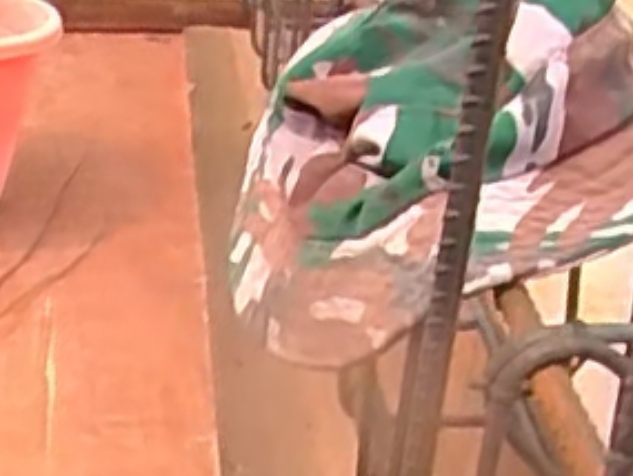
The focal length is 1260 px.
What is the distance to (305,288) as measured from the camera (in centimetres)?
54.1

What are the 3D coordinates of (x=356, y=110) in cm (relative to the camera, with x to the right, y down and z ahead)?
(1.8, -5.6, 55.5)

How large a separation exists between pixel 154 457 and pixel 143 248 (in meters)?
0.278

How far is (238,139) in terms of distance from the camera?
1825mm

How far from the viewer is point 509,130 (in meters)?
0.497

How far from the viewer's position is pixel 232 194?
1.798m

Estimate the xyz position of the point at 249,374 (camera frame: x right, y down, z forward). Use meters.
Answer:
(-0.062, 0.126, 1.183)

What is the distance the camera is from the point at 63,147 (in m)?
1.217

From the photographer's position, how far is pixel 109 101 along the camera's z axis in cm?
136.3

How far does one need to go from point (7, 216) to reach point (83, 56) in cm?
46.4

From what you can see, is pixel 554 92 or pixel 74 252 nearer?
pixel 554 92

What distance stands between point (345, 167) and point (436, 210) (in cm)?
7.9

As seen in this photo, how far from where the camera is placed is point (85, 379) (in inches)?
33.59

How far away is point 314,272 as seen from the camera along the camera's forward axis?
0.538m

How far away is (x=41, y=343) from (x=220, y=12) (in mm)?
813

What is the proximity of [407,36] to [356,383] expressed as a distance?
0.233 m

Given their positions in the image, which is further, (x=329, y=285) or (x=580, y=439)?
(x=329, y=285)

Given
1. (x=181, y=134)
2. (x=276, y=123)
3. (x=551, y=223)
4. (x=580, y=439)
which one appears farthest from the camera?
(x=181, y=134)

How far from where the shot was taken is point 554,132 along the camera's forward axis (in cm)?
50.2

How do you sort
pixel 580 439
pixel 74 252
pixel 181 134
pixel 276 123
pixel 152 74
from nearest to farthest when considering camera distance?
pixel 580 439 < pixel 276 123 < pixel 74 252 < pixel 181 134 < pixel 152 74

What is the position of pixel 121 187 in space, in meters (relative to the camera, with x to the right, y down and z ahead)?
(-0.180, -0.046, 1.151)

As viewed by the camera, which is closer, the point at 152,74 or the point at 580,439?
the point at 580,439

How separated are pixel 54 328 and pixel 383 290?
0.462m
